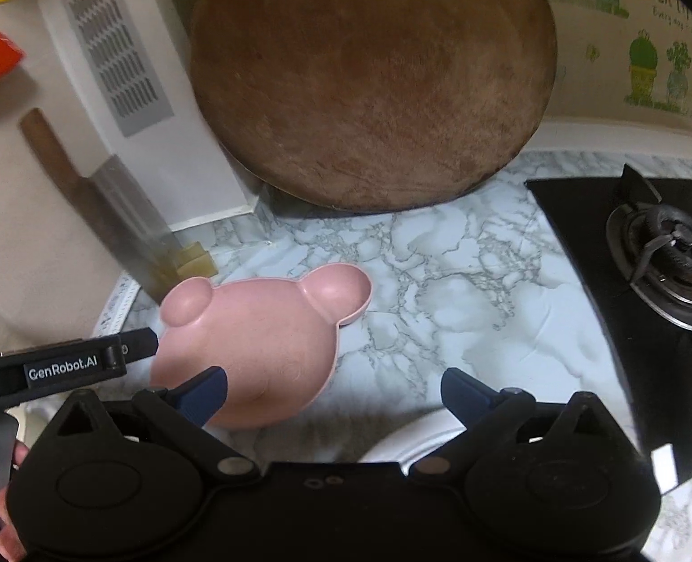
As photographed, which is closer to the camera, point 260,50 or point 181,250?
point 260,50

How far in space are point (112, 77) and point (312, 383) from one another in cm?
38.7

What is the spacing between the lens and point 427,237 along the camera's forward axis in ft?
1.21

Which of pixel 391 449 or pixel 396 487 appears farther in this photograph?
pixel 391 449

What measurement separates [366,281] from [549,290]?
183mm

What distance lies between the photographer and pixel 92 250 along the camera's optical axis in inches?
11.46

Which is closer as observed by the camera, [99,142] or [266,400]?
[266,400]

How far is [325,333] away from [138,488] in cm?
25.3

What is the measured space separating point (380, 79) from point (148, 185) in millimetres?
305

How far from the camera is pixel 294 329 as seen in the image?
12.32 inches

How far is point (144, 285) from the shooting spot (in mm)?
350

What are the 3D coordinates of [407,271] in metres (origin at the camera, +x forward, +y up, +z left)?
(0.342, 0.010, -0.063)

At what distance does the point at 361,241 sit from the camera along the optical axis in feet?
1.27

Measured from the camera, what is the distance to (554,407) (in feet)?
0.26

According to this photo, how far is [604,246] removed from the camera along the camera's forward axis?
0.964 feet

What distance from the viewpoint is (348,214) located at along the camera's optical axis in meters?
0.43

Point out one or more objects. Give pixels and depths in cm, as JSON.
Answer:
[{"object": "marble-patterned worktop", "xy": [455, 300], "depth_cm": 30.5}, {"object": "white plate", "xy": [413, 443], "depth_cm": 19.0}, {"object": "black gas hob", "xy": [612, 265], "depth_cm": 27.6}]

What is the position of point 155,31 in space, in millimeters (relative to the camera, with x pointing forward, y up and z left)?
(222, 253, 186)
